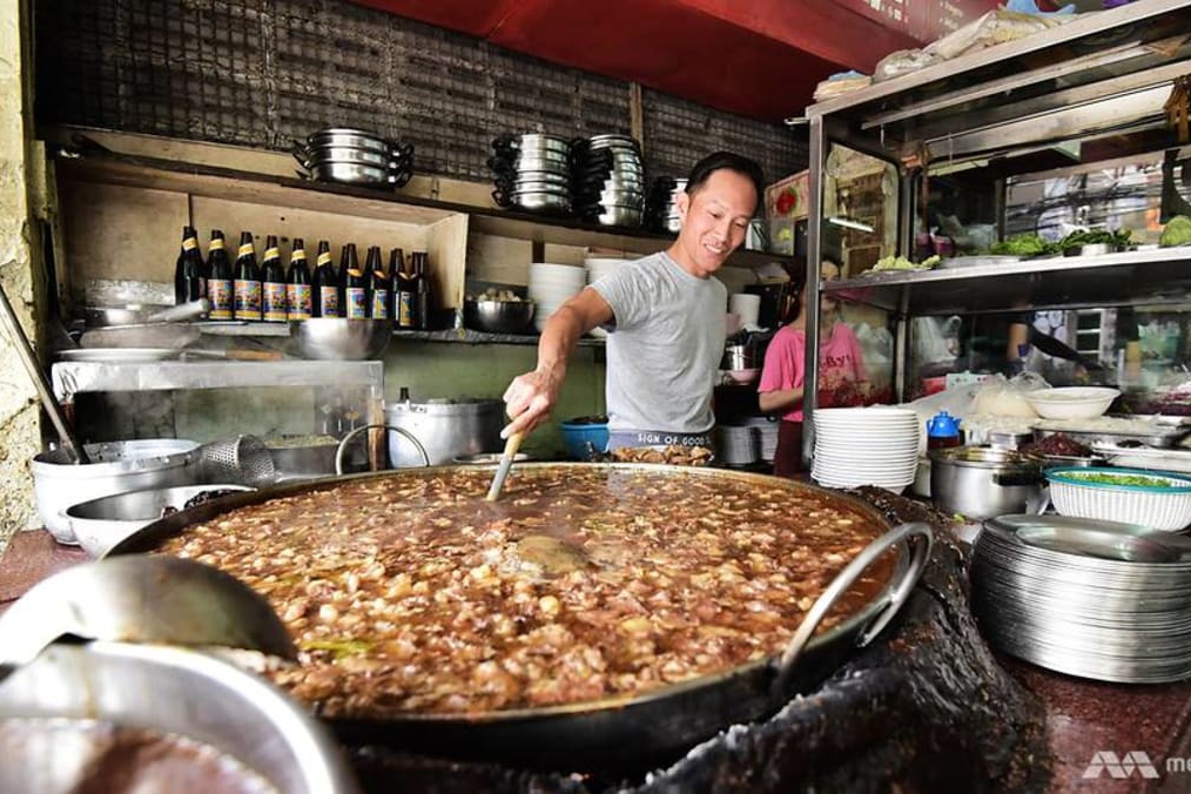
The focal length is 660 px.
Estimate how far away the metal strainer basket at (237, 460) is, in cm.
238.5
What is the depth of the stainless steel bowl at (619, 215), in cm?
417.6
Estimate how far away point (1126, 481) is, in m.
2.03
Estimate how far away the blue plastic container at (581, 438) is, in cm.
391.6
